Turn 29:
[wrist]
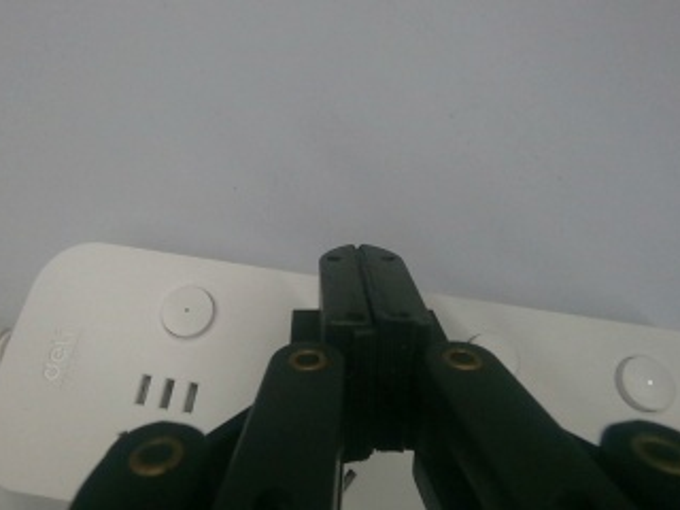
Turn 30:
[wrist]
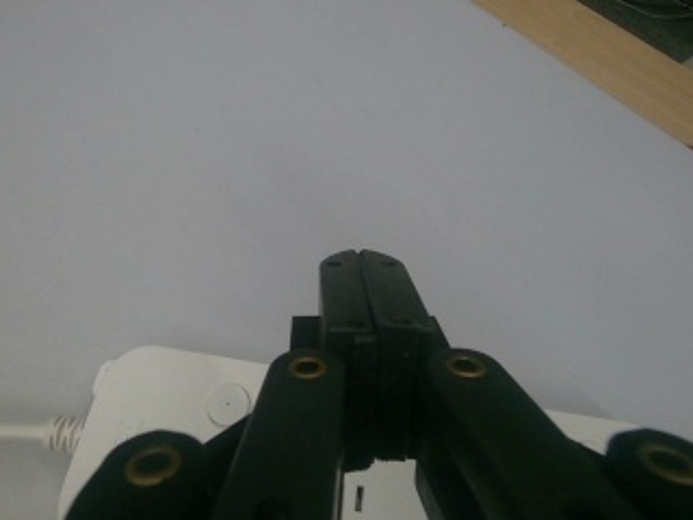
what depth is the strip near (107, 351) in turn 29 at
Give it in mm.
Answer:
Close to 119 mm.
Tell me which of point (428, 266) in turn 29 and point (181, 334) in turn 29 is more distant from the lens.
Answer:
Point (428, 266) in turn 29, I'd say.
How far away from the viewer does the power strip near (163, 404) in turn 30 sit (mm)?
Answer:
It's 156 mm away.
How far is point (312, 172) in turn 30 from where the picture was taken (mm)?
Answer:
Estimated at 248 mm.
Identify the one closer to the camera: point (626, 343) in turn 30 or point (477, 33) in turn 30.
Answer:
Point (626, 343) in turn 30 is nearer the lens.
